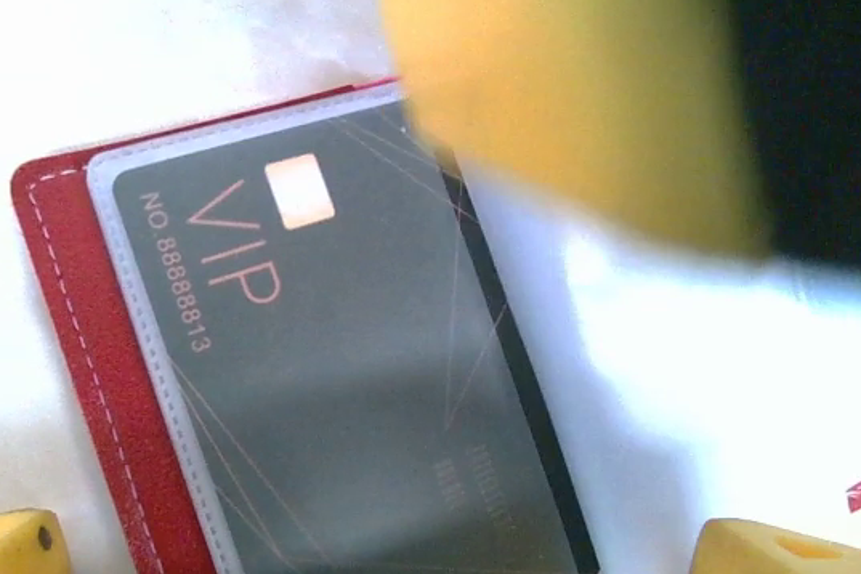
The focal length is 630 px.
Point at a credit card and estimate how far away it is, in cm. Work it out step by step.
Pixel: (353, 456)
Edges: (180, 458), (521, 342)
Apparent size = √((521 − 180)² + (458 − 342)²) = 360 px
Actual size ≈ 5.7 cm
Distance = focal length × actual size ÷ apparent size = 630 × 5.7 ÷ 360 = 10.0 cm
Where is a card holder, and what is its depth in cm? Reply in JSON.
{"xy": [129, 385], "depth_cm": 9.5}
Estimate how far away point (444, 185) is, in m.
0.11
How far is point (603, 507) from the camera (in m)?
0.10
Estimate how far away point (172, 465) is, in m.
0.09
